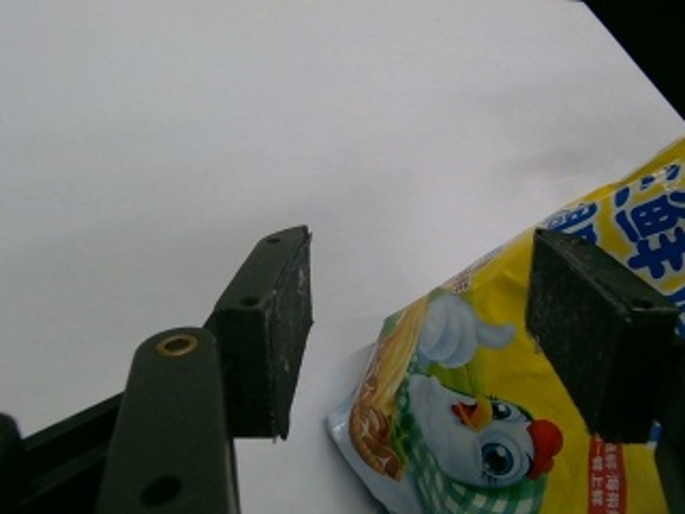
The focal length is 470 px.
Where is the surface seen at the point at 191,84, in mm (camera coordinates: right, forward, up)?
(-84, 267, 97)

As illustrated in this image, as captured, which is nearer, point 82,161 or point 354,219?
point 82,161

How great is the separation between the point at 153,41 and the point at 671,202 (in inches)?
10.69

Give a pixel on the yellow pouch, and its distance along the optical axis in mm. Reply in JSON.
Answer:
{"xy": [501, 371], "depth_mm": 141}

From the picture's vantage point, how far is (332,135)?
0.292 m

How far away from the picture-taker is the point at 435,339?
16.2 centimetres

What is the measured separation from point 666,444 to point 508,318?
0.259 feet

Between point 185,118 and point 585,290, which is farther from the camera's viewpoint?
point 185,118

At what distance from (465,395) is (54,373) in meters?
0.147

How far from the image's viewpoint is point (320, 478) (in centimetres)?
19.1

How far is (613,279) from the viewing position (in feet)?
0.250

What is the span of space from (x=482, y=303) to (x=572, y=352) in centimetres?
6.9

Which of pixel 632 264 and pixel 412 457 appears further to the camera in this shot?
pixel 412 457

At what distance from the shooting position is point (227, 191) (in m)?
0.242

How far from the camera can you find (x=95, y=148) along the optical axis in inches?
8.89

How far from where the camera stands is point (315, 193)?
26.4 cm

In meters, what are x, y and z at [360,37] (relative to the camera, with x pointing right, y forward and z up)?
(0.014, 0.355, 0.168)

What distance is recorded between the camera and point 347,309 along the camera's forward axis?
0.774ft
